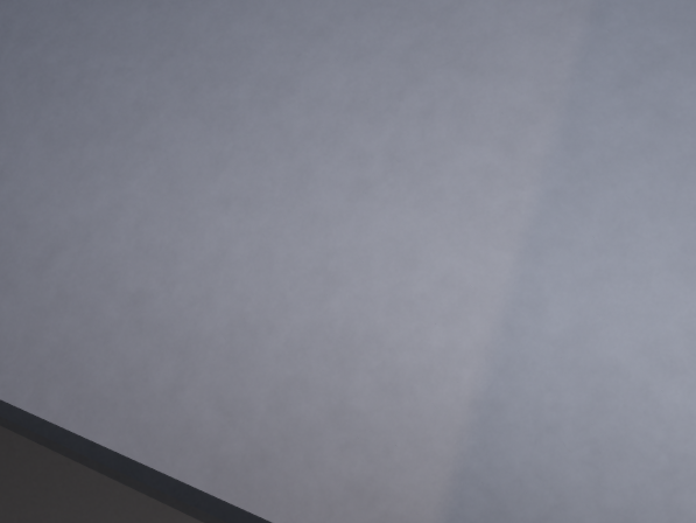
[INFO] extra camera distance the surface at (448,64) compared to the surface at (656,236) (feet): 0.9
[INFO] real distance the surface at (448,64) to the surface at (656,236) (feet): 1.8
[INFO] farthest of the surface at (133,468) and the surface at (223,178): surface at (223,178)
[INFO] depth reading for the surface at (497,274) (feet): 3.6
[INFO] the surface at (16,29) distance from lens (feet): 6.0
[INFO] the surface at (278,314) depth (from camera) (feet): 4.0
